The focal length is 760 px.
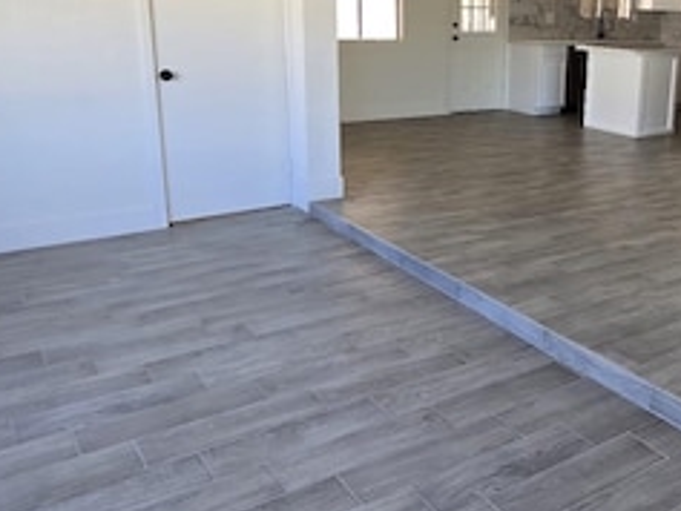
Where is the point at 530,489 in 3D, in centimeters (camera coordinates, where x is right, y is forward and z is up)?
(62, 246, -75)

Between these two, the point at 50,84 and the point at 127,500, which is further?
the point at 50,84

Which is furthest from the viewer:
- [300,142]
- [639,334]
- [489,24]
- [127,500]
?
[489,24]

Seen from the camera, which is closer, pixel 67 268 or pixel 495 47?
pixel 67 268

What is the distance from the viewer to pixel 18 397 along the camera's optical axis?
3.34m

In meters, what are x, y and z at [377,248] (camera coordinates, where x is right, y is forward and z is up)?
(0.26, 4.73, 0.05)

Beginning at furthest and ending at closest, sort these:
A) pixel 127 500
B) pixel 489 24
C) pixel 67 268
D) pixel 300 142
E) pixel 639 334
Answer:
1. pixel 489 24
2. pixel 300 142
3. pixel 67 268
4. pixel 639 334
5. pixel 127 500

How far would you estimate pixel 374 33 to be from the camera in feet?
30.1

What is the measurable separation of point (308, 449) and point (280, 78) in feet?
11.1

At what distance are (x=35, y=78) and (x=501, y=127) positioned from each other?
16.9ft

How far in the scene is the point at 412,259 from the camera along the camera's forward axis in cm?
436

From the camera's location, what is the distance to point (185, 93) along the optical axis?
534cm

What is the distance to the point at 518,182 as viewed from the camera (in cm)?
596

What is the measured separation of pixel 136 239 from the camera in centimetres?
527

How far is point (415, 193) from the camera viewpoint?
5.75 metres

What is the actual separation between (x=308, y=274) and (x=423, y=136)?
13.4ft

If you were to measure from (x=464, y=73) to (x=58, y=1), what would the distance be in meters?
5.85

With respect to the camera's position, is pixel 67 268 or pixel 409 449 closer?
pixel 409 449

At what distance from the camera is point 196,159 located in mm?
5524

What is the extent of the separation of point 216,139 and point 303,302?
1926mm

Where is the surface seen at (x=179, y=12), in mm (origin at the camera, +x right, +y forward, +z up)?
(-983, 5161, 1578)

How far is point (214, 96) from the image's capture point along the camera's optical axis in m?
5.44

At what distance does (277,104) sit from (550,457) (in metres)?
3.71
